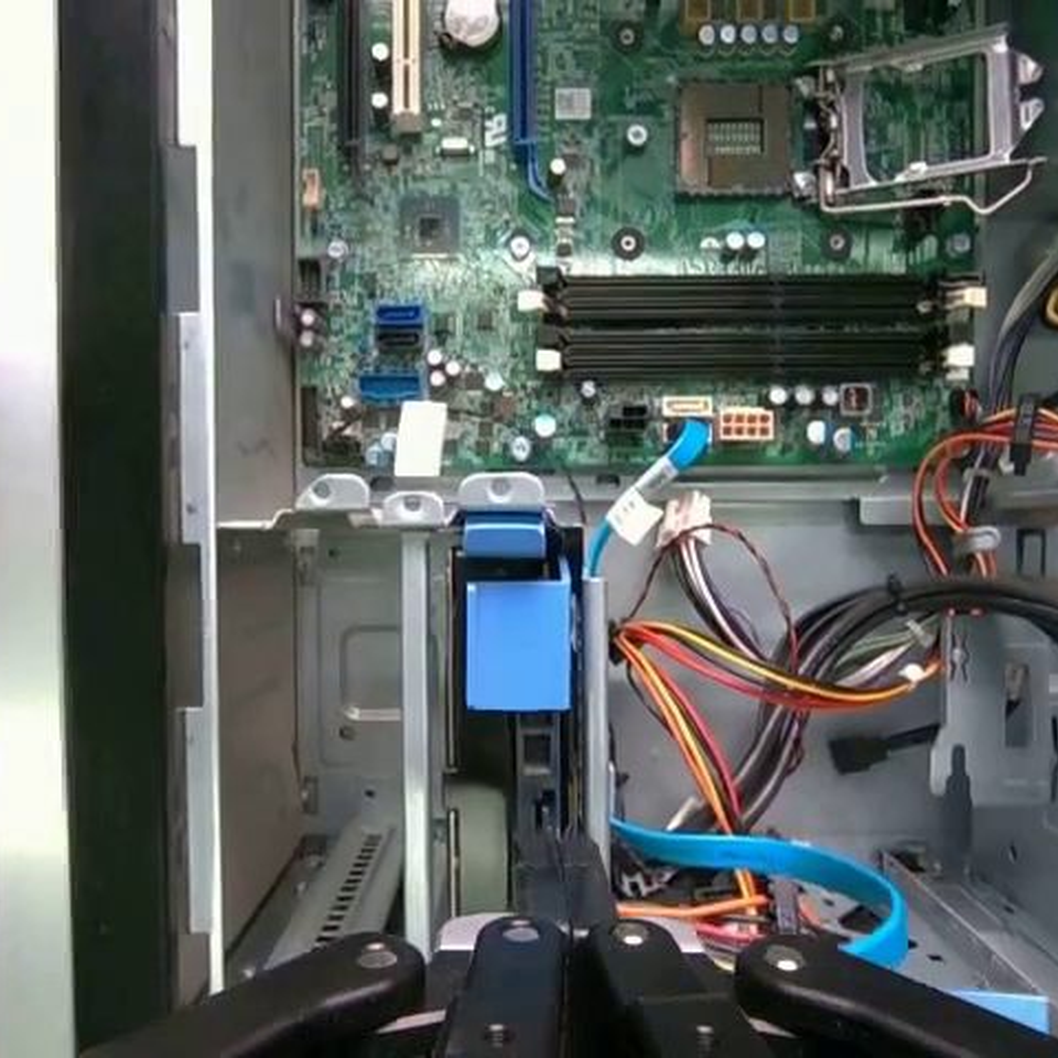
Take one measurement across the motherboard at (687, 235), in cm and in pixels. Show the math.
Real size ≈ 24.3 cm
Edges: (298, 235), (975, 235)
Size in the image = 975 - 298 = 677 px
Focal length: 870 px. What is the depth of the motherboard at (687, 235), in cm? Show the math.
Distance from the camera = focal length * real size / size in the image = 870 * 24.3 / 677 = 31.2 cm
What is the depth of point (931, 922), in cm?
27.6
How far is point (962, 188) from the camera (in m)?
0.299
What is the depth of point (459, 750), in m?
0.181
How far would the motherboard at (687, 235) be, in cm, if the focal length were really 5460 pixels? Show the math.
Distance from the camera = focal length * real size / size in the image = 5460 * 24.3 / 677 = 196.0 cm
